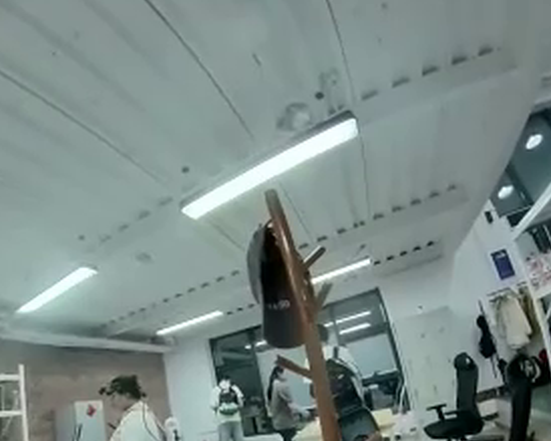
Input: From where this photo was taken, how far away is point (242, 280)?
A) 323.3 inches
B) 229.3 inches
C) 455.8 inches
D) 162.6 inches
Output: D) 162.6 inches
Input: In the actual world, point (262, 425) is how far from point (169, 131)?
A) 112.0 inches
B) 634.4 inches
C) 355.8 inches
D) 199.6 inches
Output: D) 199.6 inches
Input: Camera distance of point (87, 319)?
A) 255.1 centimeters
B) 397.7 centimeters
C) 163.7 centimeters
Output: B) 397.7 centimeters
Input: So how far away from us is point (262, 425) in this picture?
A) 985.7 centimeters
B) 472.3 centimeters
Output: B) 472.3 centimeters
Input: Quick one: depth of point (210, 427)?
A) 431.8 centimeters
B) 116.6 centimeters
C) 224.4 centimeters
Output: A) 431.8 centimeters
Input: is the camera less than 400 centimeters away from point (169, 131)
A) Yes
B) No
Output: A) Yes
